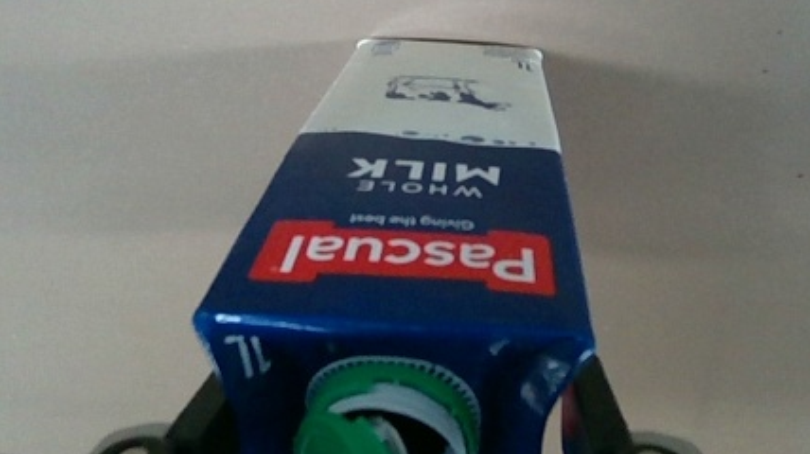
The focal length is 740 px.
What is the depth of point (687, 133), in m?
0.31
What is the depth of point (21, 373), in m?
0.37
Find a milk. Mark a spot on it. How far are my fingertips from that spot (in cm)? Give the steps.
Where the fingertips would meet: at (412, 410), depth ~ 16.4 cm
Milk: at (417, 220), depth ~ 15.7 cm
Forward = object depth - fingertip depth = 15.7 - 16.4 = -0.7 cm
Right of the fingertips ~ 0.2 cm
Down from the fingertips ~ -4.4 cm
Straight-line distance = sqrt(forward**2 + right**2 + down**2) = sqrt((-0.7)**2 + 0.2**2 + (-4.4)**2) = 4.5 cm
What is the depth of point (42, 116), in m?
0.32
